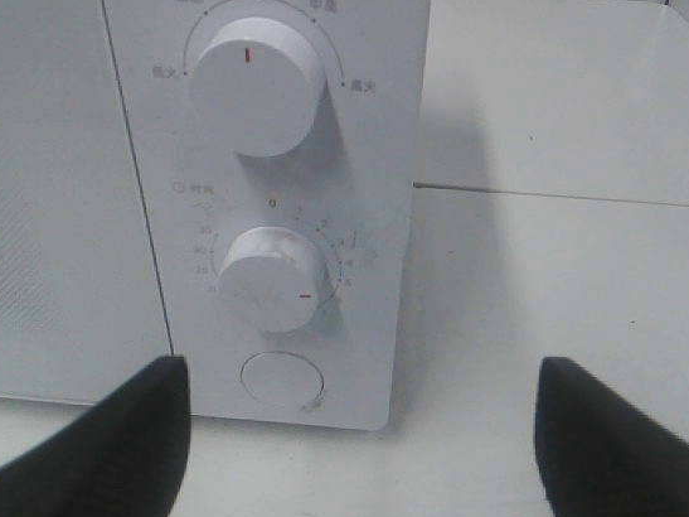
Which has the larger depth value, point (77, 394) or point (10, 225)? Point (77, 394)
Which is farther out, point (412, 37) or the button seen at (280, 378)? The button seen at (280, 378)
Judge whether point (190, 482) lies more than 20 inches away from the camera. No
